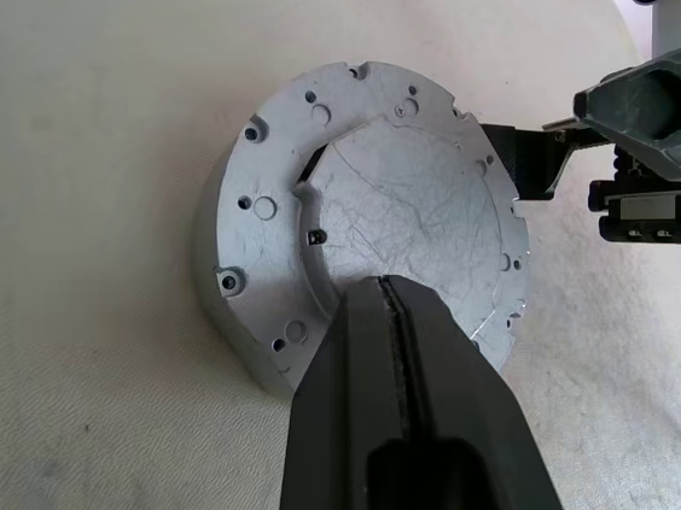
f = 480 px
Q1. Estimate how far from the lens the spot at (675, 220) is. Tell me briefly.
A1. I'd say 16.4 cm.

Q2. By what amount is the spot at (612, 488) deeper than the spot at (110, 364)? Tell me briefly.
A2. About 11.5 cm further away.

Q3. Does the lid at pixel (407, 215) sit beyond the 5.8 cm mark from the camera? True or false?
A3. true

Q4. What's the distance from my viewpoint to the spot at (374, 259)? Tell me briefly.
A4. Depth: 11.3 cm.

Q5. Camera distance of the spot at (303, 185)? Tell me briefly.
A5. Looks like 11.0 cm.

